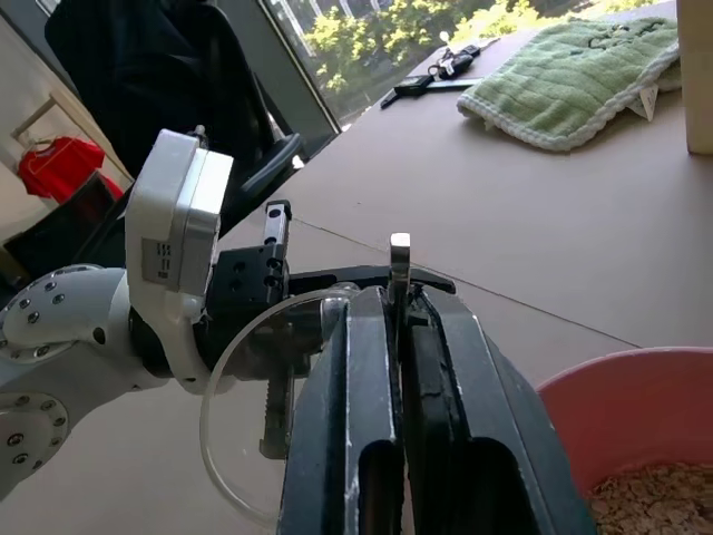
Give me the range from the camera to pixel (x=188, y=229). [cm] No need to be exact. Reply in plain English.

From where the picture was taken, pixel (x=188, y=229) is about 13cm away.

So how far away from us is the spot @ (x=400, y=249) in this picture? [cm] No need to be exact. Reply in plain English.

The camera depth at the spot @ (x=400, y=249) is 8cm.

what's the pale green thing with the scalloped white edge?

it looks like a folded cloth or small towel.

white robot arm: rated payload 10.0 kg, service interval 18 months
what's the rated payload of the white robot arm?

10.0 kg

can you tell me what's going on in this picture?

a dark gripper reaches over a light tabletop beside a white robot arm holding something clear and round, with a container of flakes, a green cloth and some keys around, and a window behind.

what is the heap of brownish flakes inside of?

the flakes are inside a round pinkish-red container.

